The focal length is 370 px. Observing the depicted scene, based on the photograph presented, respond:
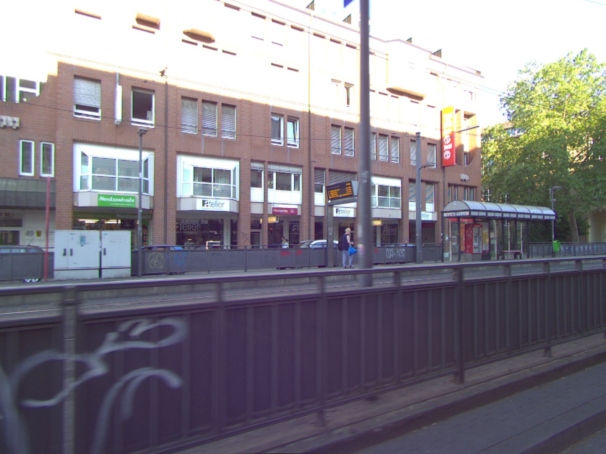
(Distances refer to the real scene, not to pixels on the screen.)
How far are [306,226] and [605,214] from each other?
4922 centimetres

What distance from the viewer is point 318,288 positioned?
34.8 ft

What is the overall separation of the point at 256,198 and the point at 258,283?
531 inches

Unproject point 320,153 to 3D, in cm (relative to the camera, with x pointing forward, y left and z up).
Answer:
(2697, -122, 508)

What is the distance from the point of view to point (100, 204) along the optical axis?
18.5m

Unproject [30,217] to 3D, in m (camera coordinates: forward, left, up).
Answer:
(19.96, 15.17, 0.51)

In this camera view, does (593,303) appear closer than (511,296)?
No

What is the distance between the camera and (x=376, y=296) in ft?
31.0

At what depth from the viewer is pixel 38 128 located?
1846 centimetres

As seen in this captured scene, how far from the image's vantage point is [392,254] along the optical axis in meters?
18.0

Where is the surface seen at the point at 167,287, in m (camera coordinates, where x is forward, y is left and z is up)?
(10.06, 3.74, -1.61)

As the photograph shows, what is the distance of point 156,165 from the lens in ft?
68.0

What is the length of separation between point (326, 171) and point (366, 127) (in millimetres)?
25003

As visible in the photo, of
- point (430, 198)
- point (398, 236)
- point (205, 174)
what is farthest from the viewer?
point (430, 198)

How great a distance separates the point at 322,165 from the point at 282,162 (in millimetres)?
3180

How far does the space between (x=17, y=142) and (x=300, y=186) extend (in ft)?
53.8

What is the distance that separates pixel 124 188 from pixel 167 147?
3433 millimetres

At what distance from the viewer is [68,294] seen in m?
8.73

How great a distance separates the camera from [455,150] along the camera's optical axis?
36285 millimetres

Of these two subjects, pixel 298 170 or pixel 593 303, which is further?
pixel 298 170

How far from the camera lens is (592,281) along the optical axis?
15.2 feet

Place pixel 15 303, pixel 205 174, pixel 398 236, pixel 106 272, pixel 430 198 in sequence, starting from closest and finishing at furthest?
pixel 15 303 < pixel 106 272 < pixel 205 174 < pixel 398 236 < pixel 430 198

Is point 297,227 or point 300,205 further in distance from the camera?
point 297,227
